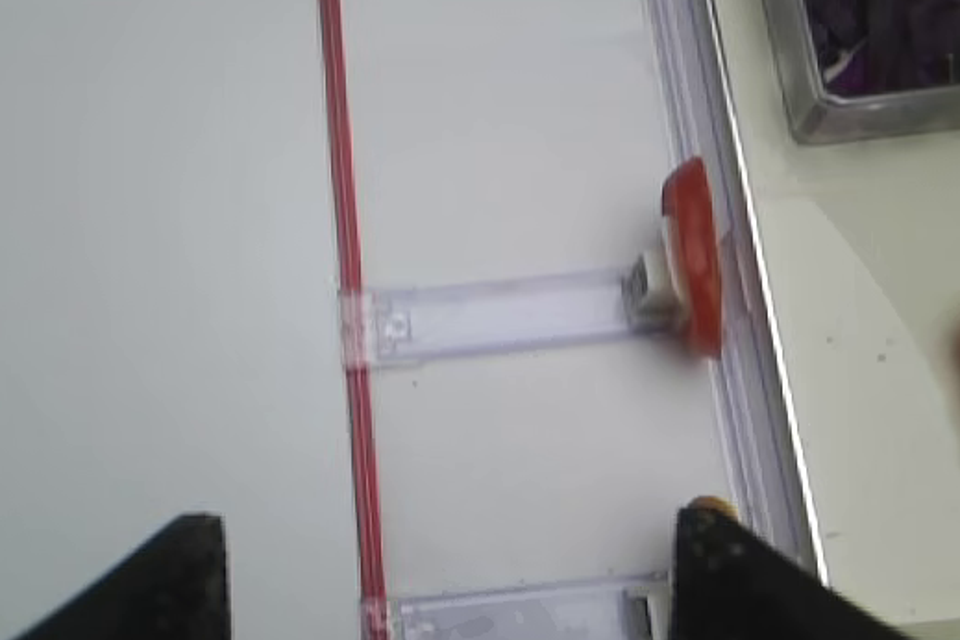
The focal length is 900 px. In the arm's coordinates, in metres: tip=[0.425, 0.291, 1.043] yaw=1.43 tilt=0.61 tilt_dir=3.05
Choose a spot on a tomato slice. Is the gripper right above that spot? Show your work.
Tomato slice: at (687, 200)
Going straight down, the gripper lands at: (464, 580)
Gap right in the image ≈ 0.092 m
Gap up in the image ≈ 0.148 m
Image right, in the arm's axes = (cos(yaw), sin(yaw)) = (cos(1.43), sin(1.43)) = (0.140, 0.990)
Image up, in the arm's axes = (-sin(yaw), cos(yaw)) = (-0.990, 0.140)
Move = gap right · image right + gap up · image up = 0.092 · (0.140, 0.990) + 0.148 · (-0.990, 0.140) = (-0.134, 0.112) m
New position = tip + move = (0.425, 0.291) + (-0.134, 0.112) = (0.291, 0.403) m
Distance to move = √((-0.134)² + 0.112²) = 0.175 m
Lined up (within 0.02 m)? 0.175 ≥ 0.02, so no
